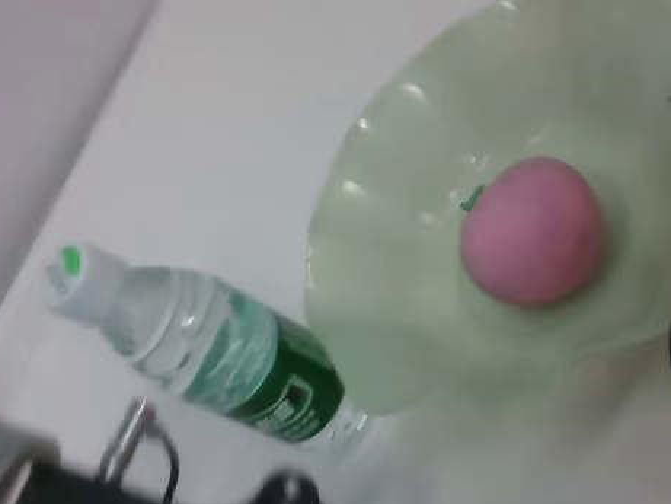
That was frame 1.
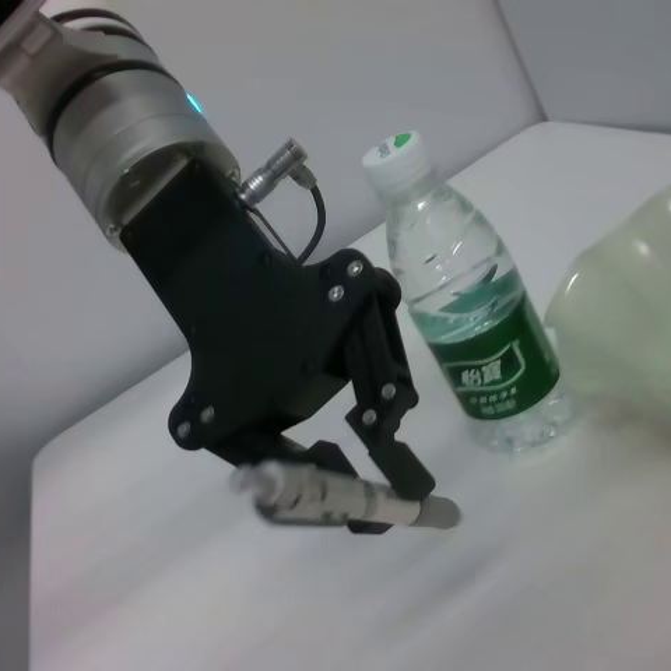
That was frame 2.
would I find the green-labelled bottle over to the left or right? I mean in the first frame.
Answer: left
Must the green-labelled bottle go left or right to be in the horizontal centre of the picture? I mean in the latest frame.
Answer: left
